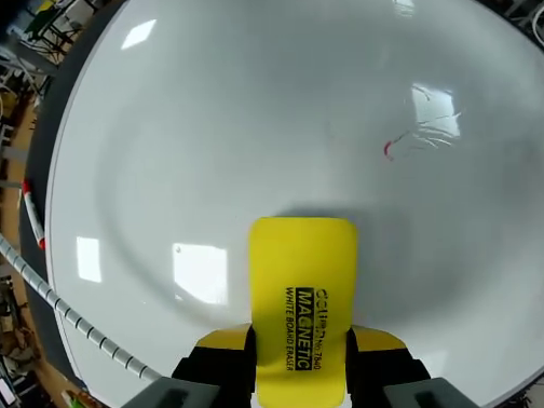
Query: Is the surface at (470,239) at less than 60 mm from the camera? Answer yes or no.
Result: No
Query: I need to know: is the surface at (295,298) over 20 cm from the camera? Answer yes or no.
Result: No
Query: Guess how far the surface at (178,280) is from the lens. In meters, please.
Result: Approximately 0.133 m.
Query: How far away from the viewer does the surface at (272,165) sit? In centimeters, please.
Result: 13.3 cm or so.
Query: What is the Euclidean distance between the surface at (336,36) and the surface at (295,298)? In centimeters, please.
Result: Around 18.6 cm, point to point.
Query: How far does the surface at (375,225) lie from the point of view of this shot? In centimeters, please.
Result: Around 12.2 cm.
